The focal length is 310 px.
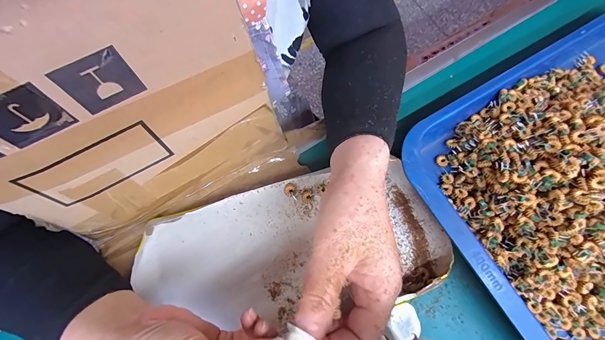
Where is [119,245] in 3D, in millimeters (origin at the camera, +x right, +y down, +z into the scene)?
(-185, 76, 309)

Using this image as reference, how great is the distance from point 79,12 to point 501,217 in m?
0.36

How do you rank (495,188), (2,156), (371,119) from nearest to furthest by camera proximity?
(2,156) → (371,119) → (495,188)

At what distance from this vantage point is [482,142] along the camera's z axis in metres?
0.31

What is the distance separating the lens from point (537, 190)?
275 mm

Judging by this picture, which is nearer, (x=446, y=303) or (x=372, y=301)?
(x=372, y=301)

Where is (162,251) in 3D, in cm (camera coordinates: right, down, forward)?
(-13.8, 8.1, 30.1)

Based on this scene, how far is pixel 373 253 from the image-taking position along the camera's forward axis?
0.20 metres

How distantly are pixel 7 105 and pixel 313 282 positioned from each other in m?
0.20

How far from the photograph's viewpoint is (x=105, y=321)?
0.22 metres

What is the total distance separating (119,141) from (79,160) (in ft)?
0.09

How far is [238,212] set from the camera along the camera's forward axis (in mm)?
316

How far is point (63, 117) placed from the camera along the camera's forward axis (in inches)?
7.26

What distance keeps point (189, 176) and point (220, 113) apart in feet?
0.26

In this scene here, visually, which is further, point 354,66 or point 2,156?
point 354,66

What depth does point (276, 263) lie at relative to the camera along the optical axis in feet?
0.99

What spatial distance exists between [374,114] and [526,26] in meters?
0.43

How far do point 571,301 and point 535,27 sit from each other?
425 mm

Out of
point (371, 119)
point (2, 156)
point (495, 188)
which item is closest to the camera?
point (2, 156)

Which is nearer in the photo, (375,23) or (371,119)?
(371,119)

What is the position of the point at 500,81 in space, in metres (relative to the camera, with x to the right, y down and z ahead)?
(0.209, -0.093, 0.323)

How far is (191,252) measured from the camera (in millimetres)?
302

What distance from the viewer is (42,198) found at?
8.98 inches
